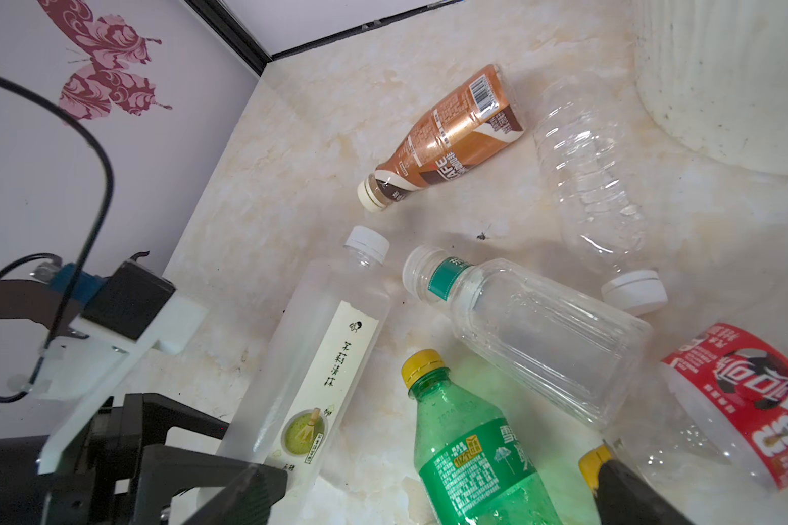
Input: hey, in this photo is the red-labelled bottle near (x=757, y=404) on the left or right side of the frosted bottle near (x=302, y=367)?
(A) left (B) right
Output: (B) right
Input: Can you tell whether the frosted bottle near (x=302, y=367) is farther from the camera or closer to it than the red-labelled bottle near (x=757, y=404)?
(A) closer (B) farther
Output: (B) farther
